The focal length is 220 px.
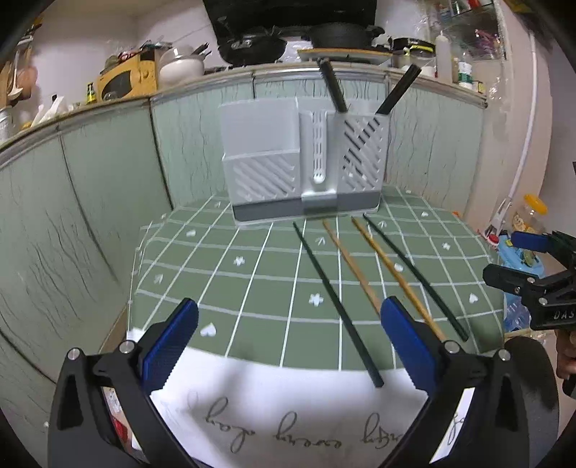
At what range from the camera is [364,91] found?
575 millimetres

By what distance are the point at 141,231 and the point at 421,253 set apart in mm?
474

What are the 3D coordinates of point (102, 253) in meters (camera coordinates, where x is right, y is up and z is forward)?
(-0.605, -0.046, 0.531)

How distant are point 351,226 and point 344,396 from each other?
0.774ft

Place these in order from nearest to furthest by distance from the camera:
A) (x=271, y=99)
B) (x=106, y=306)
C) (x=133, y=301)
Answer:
1. (x=133, y=301)
2. (x=271, y=99)
3. (x=106, y=306)

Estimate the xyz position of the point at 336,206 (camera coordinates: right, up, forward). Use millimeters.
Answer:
(74, 51, 335)

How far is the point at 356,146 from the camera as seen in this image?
0.923ft

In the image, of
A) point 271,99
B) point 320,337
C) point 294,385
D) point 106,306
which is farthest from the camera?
point 106,306

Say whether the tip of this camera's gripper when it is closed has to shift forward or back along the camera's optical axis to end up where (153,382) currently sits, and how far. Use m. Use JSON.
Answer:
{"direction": "back", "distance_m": 0.074}

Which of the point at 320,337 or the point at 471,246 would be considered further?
the point at 471,246

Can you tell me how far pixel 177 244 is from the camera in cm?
29.9

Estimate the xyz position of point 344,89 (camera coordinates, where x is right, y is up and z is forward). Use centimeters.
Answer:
(18.2, 48.8, 58.2)

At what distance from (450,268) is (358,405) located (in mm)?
213

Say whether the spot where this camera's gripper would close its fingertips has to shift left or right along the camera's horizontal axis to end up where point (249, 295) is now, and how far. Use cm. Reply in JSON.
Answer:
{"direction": "left", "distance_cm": 4.1}

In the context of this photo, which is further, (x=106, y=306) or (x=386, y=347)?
(x=106, y=306)

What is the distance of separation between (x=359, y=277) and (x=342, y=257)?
0.131 feet

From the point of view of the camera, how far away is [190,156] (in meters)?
0.777

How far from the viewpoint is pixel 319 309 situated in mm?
205

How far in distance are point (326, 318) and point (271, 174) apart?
0.196m

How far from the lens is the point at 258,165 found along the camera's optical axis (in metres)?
0.281

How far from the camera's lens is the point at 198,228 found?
0.332m

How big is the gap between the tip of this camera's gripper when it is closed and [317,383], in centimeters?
8.2

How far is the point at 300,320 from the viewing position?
0.196 m

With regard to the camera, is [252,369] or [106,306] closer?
[252,369]

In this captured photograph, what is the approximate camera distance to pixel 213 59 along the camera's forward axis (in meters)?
0.957

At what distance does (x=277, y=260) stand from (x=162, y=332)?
0.195 m

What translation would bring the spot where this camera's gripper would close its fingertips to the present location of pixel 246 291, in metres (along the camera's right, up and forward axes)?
(-0.044, -0.020, 0.098)
